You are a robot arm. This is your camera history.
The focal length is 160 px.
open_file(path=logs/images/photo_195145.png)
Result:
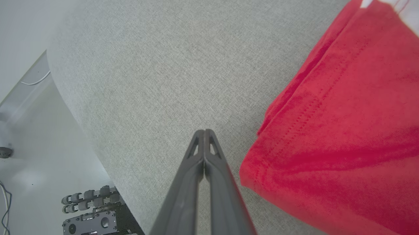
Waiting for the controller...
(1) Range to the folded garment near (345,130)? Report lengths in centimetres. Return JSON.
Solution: {"value_cm": 10.2}
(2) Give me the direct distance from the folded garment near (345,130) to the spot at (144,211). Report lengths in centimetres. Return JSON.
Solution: {"value_cm": 19.4}
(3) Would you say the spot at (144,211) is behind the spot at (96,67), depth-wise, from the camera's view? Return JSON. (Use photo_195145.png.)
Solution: {"value": false}
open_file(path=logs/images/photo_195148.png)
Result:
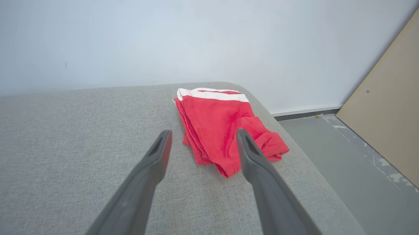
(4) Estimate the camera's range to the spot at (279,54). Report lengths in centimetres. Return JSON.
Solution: {"value_cm": 60.1}
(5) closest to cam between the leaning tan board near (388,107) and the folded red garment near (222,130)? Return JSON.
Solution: {"value": "folded red garment"}
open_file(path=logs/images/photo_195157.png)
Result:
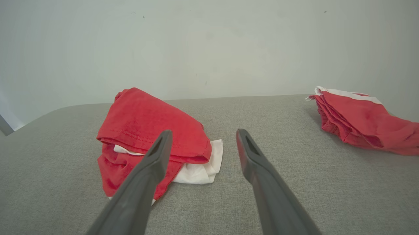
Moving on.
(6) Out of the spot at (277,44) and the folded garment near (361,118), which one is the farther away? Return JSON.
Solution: {"value": "spot at (277,44)"}
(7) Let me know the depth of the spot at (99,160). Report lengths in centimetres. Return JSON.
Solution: {"value_cm": 24.3}
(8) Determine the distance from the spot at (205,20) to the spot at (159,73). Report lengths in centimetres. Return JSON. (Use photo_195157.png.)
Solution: {"value_cm": 25.5}
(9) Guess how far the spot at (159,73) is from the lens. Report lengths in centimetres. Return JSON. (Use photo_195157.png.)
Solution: {"value_cm": 64.6}
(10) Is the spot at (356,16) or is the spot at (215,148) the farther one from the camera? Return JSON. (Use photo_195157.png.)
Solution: {"value": "spot at (356,16)"}
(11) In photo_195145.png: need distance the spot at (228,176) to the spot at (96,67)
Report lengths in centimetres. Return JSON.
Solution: {"value_cm": 26.5}
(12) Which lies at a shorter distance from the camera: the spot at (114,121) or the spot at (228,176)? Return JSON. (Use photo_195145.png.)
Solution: {"value": "spot at (228,176)"}
